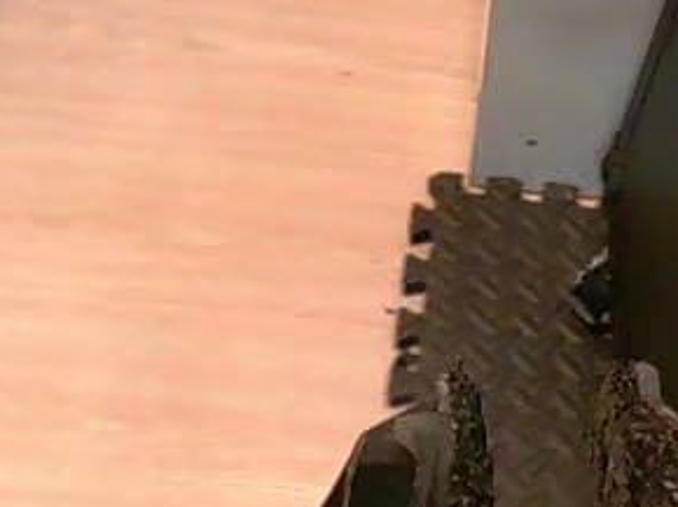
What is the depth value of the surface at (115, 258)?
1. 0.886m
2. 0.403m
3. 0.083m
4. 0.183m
1
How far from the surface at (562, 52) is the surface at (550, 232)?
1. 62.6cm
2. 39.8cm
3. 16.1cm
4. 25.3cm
3
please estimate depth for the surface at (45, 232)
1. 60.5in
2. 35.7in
2
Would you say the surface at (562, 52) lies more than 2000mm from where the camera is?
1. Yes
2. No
2
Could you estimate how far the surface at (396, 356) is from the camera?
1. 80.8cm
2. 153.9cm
1
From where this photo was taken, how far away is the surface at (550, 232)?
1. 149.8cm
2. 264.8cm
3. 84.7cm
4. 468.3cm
3
